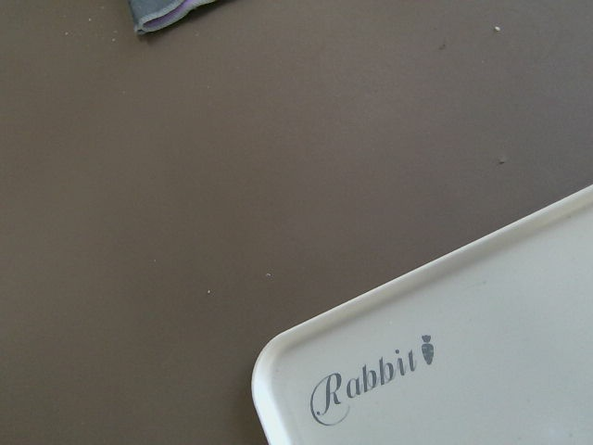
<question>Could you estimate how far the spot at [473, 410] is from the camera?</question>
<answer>I'd estimate 24.8 centimeters.</answer>
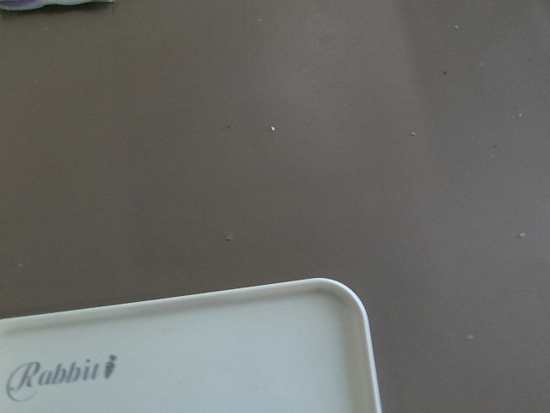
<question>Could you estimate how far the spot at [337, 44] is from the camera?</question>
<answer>I'd estimate 34.3 centimeters.</answer>
